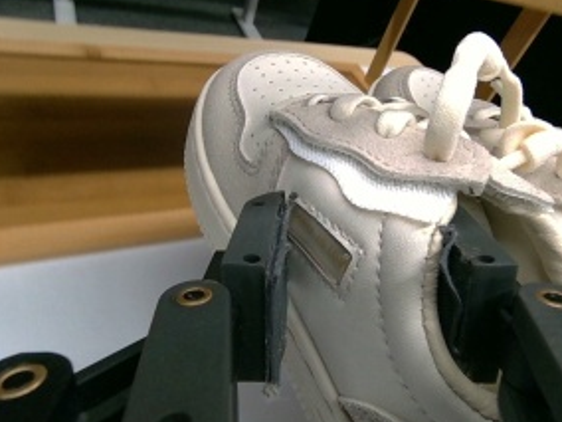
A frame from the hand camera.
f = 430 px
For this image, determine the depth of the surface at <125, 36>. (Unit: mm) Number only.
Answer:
438
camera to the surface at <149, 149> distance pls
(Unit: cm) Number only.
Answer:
33.2
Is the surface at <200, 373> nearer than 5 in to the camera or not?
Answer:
Yes.
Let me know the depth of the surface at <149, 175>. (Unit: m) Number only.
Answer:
0.313
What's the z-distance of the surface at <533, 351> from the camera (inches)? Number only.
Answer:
2.4
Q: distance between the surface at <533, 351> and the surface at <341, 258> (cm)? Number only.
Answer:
3.8
